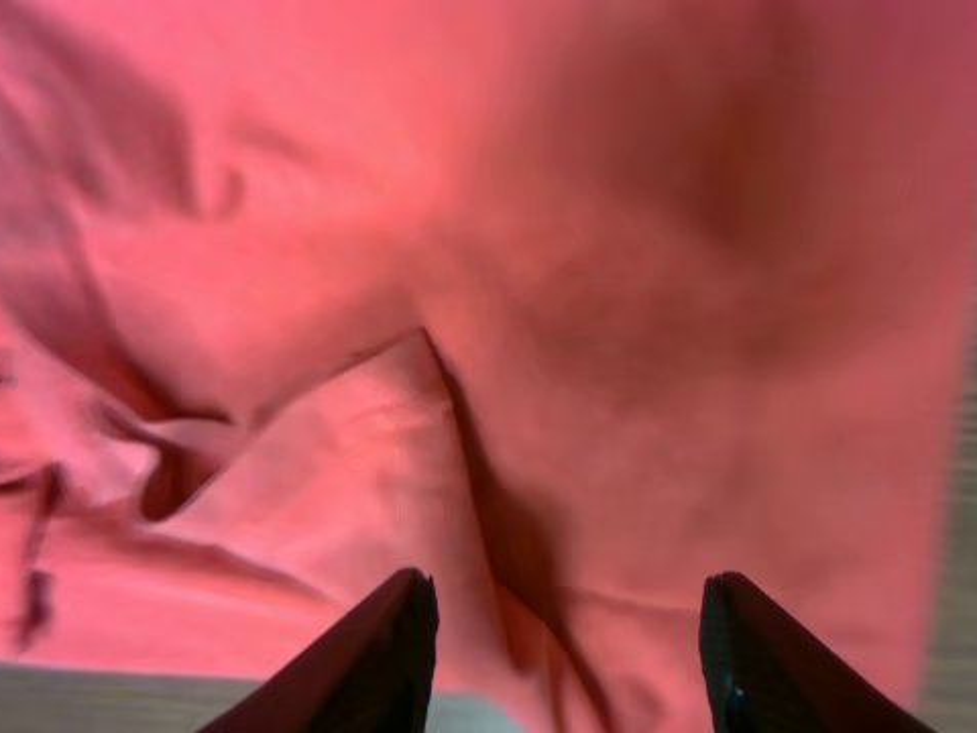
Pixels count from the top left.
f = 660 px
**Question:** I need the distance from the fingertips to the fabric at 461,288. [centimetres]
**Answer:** About 8.9 centimetres.

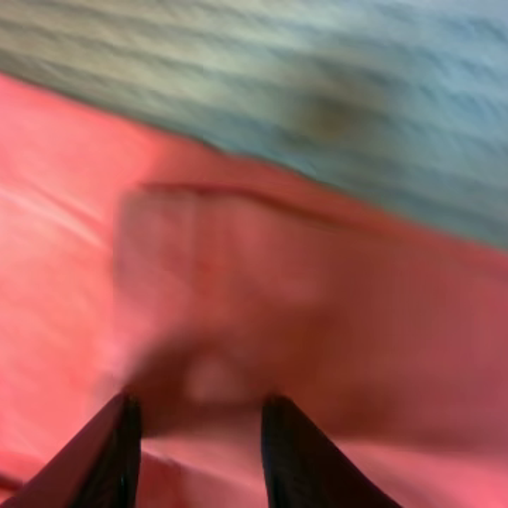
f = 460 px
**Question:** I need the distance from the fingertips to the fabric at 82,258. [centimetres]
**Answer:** About 5.5 centimetres.

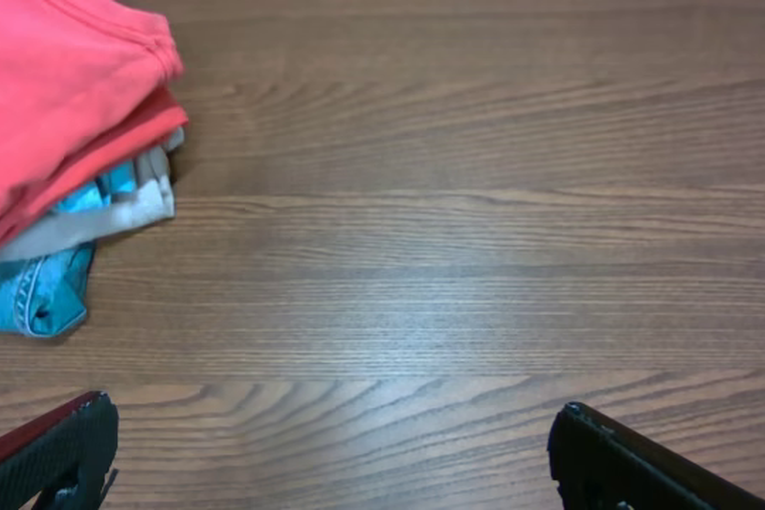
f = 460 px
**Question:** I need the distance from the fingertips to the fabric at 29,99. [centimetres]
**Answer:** About 29.0 centimetres.

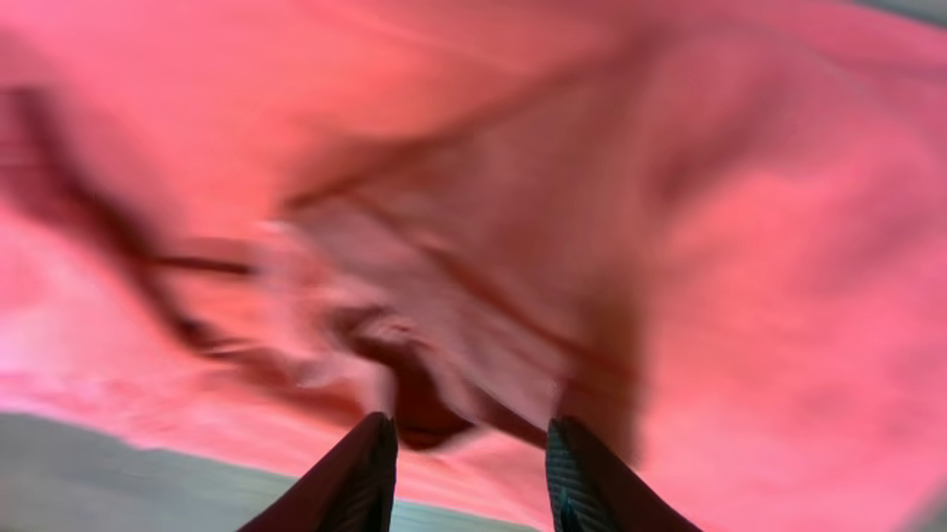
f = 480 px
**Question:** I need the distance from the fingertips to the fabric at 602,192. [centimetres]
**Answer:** About 7.2 centimetres.

